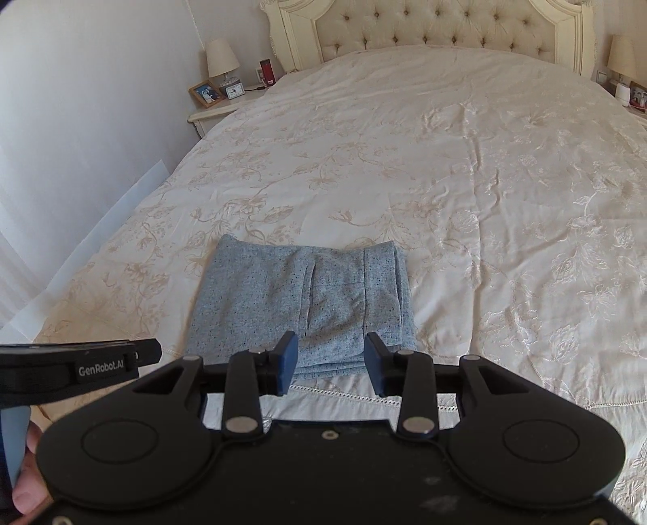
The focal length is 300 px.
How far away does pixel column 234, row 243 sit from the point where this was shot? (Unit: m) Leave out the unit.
0.500
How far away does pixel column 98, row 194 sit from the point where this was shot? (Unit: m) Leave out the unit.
1.134
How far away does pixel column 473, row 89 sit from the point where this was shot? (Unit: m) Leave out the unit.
0.910
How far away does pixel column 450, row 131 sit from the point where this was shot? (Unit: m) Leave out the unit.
0.708
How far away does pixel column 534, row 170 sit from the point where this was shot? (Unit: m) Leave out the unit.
0.532
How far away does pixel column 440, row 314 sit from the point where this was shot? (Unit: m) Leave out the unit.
0.372
